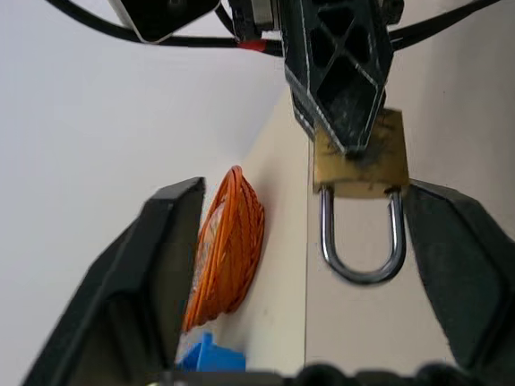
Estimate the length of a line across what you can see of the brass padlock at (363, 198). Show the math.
Physical span ≈ 2.1 cm
Endpoints: (320, 203), (401, 194)
Span in pixels = √((401 - 320)² + (203 - 194)²) = 81 px
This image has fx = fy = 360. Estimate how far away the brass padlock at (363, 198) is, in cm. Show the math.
Depth = focal length × physical span / span in pixels = 360 × 2.1 / 81 = 9.3 cm
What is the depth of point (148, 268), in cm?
6.4
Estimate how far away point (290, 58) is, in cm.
9.7
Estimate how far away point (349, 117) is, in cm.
8.6
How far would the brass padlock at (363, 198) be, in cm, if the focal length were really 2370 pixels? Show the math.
Depth = focal length × physical span / span in pixels = 2370 × 2.1 / 81 = 61.4 cm
